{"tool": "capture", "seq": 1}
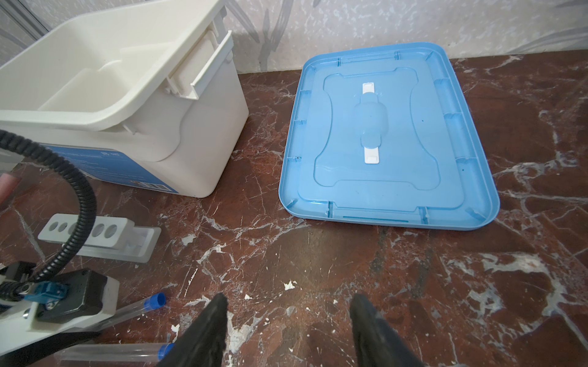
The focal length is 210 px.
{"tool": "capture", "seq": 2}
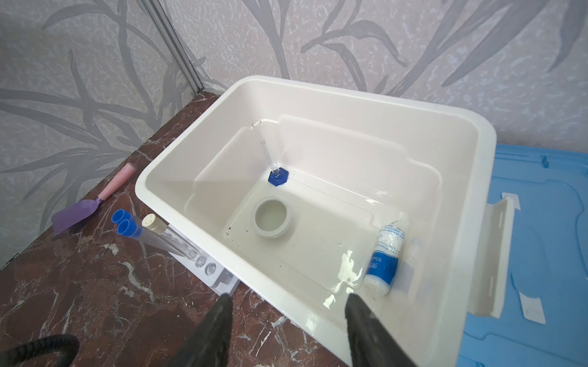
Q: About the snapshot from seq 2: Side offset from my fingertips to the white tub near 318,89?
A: right by 45 mm
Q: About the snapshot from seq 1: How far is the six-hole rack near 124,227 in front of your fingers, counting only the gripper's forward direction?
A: 155 mm
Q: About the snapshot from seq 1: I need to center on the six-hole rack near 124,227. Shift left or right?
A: left
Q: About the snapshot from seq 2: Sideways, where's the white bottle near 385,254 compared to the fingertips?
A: right by 137 mm
